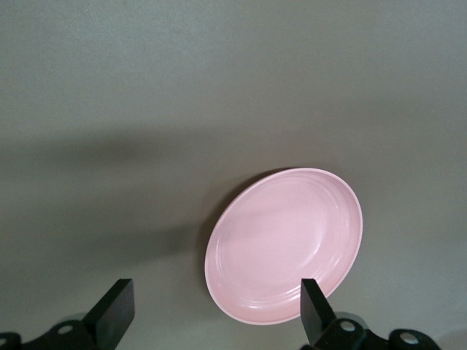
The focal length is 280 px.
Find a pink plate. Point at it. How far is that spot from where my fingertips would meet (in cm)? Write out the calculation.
Where the fingertips would meet: pixel (218, 284), depth ~ 16.4 cm
Pink plate: pixel (292, 227), depth ~ 33.1 cm
Forward = object depth - fingertip depth = 33.1 - 16.4 = 16.7 cm
Right of the fingertips ~ 7.7 cm
Down from the fingertips ~ -0.4 cm
Straight-line distance = sqrt(forward**2 + right**2 + down**2) = sqrt(16.7**2 + 7.7**2 + (-0.4)**2) = 18.4 cm
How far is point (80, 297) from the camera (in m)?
0.270
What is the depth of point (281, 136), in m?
0.293
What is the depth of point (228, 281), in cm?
31.5
